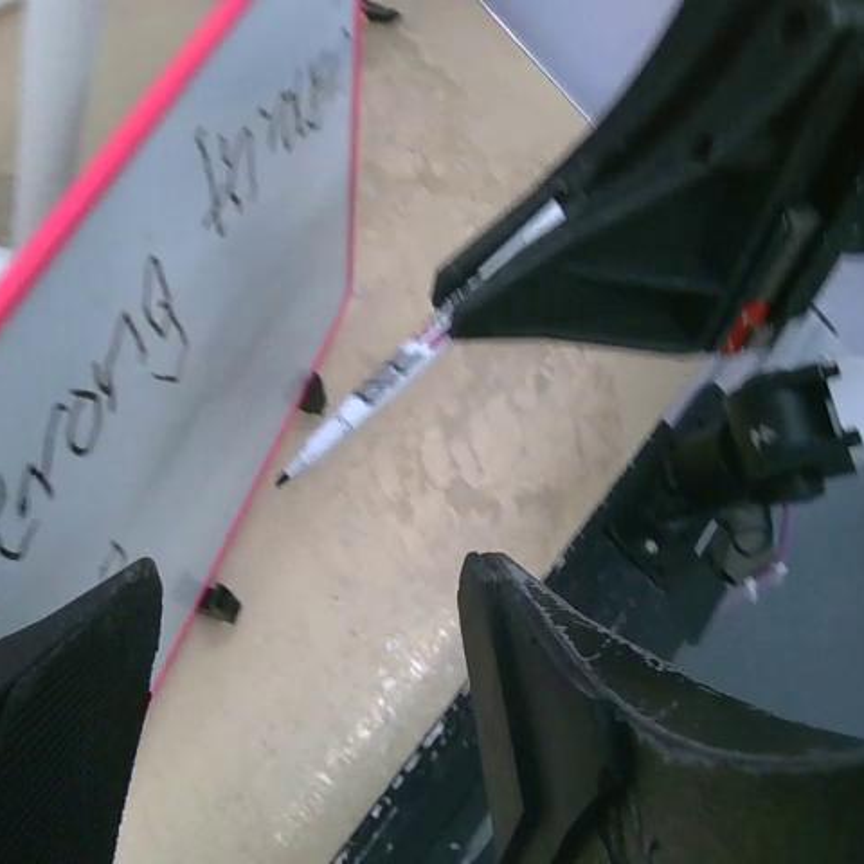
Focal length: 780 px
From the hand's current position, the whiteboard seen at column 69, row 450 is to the left.
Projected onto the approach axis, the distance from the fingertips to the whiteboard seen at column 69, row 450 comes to 72 mm.
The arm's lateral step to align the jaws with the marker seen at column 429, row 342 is 28 mm right.
